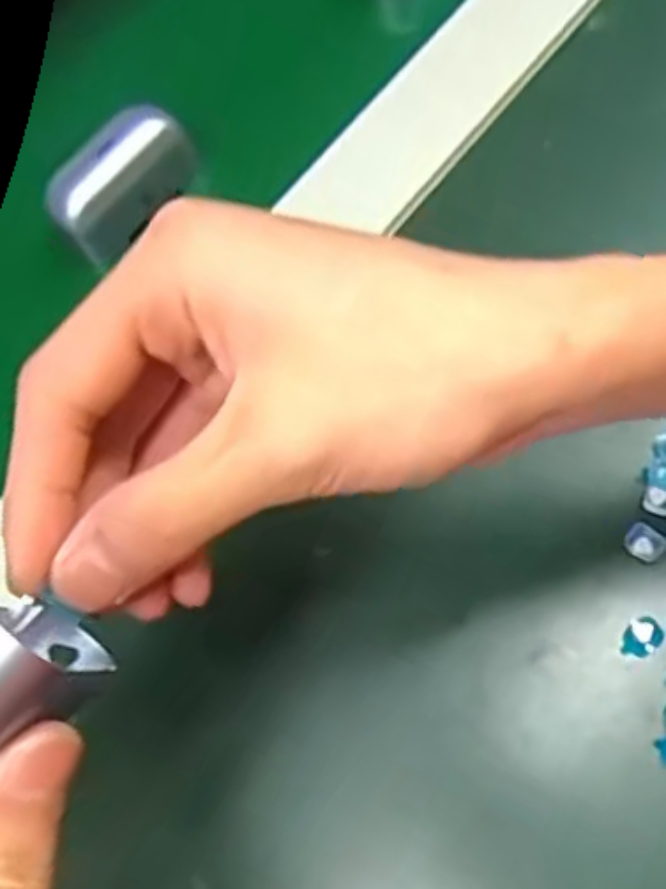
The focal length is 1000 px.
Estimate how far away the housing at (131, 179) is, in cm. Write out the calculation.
Endpoints: (66, 236), (180, 123)
Real size ~ 5.8 cm
Size in the image = sqrt((180 - 66)**2 + (236 - 123)**2) = 161 px
Distance = focal length * real size / size in the image = 1000 * 5.8 / 161 = 36.0 cm
